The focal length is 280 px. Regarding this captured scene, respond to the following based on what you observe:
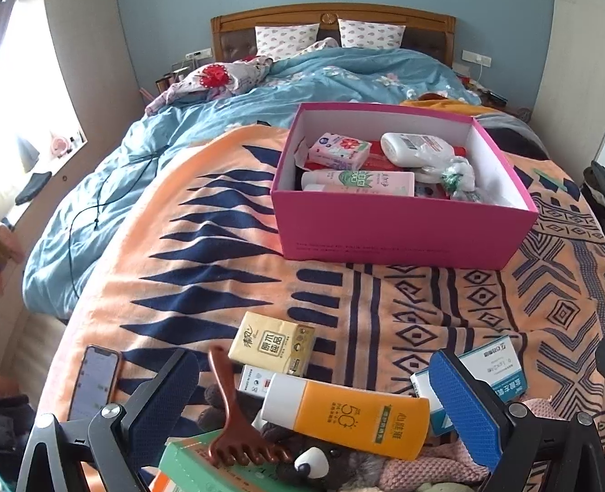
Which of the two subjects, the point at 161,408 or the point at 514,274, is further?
the point at 514,274

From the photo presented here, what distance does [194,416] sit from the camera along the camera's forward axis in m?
0.228

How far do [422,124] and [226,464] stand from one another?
50.5 centimetres

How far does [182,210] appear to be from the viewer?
431 mm

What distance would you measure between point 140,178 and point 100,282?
41.3cm

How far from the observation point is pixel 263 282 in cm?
32.7

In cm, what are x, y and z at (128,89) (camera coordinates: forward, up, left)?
(197.4, 152.1, 164.8)

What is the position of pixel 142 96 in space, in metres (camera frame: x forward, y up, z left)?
(2.181, 1.524, 1.597)

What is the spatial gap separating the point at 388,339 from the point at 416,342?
30 millimetres

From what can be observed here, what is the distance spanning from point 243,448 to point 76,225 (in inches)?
32.99

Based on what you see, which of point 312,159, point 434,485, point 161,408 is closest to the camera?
point 161,408

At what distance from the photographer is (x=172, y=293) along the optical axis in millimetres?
322

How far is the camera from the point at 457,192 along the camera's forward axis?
32.0cm

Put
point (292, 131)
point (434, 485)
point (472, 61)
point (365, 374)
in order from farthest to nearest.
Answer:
point (472, 61), point (292, 131), point (365, 374), point (434, 485)

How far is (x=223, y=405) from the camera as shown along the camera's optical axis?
0.720 ft

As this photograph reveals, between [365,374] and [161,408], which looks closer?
[161,408]

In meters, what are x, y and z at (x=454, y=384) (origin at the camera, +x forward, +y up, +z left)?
(0.080, -0.048, -0.054)

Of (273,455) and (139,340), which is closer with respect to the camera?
(273,455)

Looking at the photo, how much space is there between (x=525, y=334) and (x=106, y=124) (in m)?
2.804

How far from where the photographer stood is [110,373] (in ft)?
0.826

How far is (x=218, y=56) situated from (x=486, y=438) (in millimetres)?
2441

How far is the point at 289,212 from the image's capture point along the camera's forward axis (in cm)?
28.1

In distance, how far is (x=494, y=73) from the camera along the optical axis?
1.493m
